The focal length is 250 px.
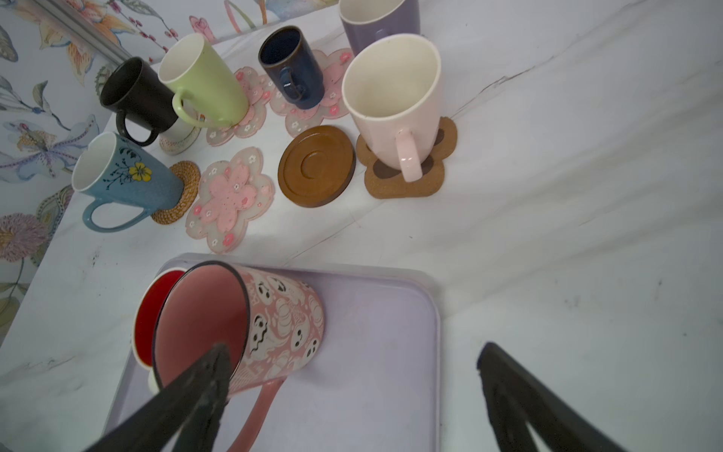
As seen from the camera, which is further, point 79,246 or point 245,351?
point 79,246

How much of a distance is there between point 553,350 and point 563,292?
0.04m

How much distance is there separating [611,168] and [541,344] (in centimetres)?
15.8

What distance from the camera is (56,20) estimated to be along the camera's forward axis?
0.56 m

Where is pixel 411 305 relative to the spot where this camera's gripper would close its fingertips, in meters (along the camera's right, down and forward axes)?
(0.058, 0.031, 0.146)

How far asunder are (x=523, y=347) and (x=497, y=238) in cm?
8.6

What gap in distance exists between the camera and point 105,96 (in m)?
0.39

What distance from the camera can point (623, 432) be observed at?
173mm

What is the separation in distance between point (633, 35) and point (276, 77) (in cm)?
38.5

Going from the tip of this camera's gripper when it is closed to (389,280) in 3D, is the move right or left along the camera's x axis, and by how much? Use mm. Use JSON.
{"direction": "right", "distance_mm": 38}

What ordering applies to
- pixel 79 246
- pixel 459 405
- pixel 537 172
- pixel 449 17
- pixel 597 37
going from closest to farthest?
pixel 459 405 → pixel 537 172 → pixel 597 37 → pixel 449 17 → pixel 79 246

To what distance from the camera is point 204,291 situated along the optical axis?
0.653 feet

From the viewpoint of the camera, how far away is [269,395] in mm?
216

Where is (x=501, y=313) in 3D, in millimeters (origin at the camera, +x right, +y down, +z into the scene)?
(129, 81, 218)

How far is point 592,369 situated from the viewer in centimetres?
18.8

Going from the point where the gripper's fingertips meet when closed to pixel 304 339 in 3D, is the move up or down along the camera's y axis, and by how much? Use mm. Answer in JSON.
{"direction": "down", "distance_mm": 52}

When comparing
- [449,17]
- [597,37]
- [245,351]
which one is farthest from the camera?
[449,17]

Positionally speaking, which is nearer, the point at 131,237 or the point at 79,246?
the point at 131,237

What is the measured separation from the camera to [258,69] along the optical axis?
0.46 metres

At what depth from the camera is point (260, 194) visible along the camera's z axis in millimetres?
355

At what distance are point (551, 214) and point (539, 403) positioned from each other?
0.703 ft

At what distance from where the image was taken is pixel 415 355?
0.23 m

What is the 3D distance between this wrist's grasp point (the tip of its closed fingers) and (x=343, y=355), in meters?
0.17

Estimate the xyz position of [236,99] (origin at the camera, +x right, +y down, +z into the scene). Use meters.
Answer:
(-0.182, -0.169, 0.401)

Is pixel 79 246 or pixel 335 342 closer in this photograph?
pixel 335 342

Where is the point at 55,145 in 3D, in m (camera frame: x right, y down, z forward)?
(-0.671, -0.142, 0.572)

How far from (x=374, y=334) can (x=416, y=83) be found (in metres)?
0.23
